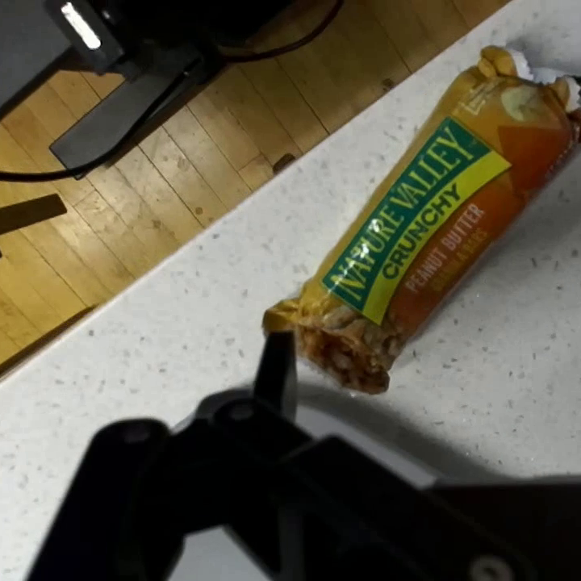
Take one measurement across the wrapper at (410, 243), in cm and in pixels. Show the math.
True size ~ 12.0 cm
Edge pixels: (315, 363), (550, 70)
Apparent size = sqrt((550 - 315)**2 + (363 - 70)**2) = 376 px
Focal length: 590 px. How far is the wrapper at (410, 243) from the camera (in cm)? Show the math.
Depth = focal length * true size / apparent size = 590 * 12.0 / 376 = 18.8 cm
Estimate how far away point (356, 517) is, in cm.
7.9
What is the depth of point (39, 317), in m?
1.186
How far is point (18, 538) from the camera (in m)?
0.262
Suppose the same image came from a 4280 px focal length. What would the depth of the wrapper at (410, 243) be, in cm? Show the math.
Depth = focal length * true size / apparent size = 4280 * 12.0 / 376 = 136.6 cm
